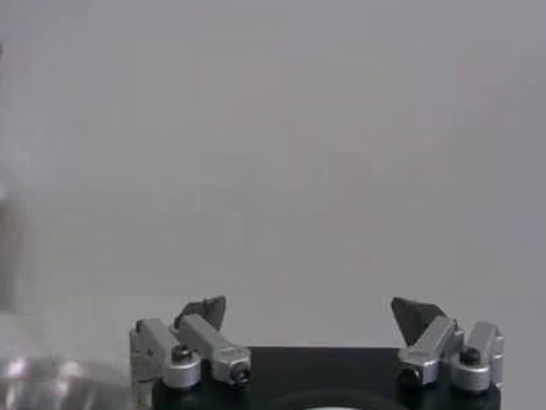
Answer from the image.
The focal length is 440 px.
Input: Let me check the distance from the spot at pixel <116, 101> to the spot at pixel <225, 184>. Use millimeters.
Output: 275 millimeters.
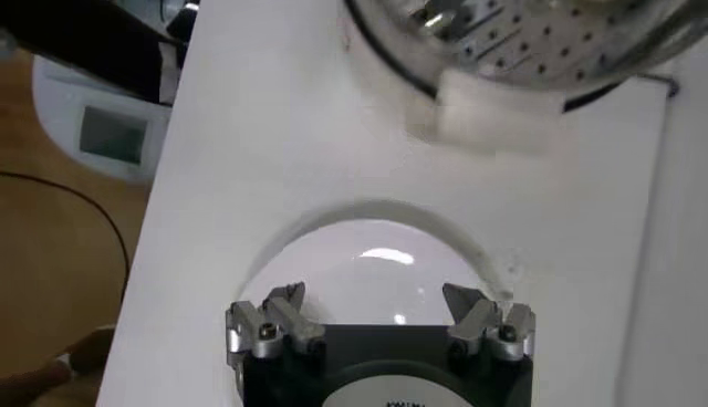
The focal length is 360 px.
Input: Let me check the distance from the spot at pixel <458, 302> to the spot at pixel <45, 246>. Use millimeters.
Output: 1442 millimeters.
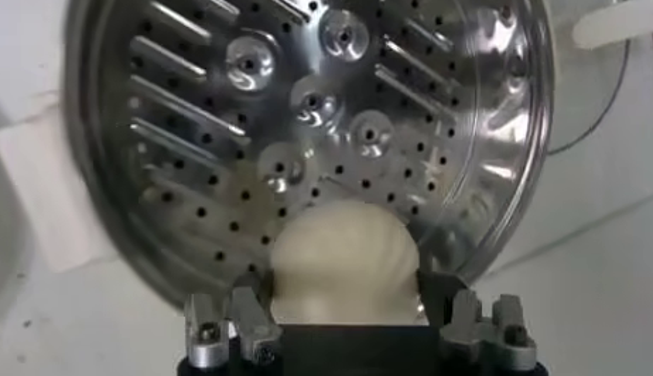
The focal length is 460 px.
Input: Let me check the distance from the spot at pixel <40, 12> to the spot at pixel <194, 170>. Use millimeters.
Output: 220 millimeters.
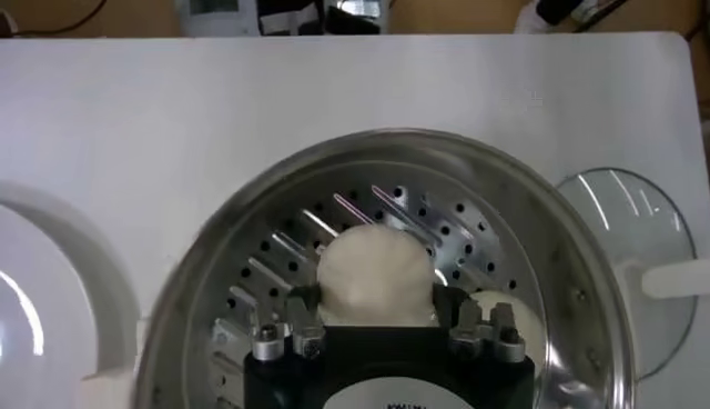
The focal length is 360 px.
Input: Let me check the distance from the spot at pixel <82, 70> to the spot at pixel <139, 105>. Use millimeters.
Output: 63 millimeters.
